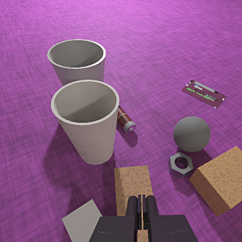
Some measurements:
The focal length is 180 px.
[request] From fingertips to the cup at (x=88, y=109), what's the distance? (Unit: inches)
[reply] The fingertips are 6.3 inches from the cup at (x=88, y=109).
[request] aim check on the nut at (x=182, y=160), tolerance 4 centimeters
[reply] no
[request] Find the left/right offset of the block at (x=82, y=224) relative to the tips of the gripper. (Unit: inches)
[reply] Just about 2.4 inches to the left.
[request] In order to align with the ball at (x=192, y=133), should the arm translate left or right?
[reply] Looks like right.
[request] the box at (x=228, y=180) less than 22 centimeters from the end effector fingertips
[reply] yes
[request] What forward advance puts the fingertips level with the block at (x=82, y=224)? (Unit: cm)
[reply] About 4.9 centimeters, forward only.
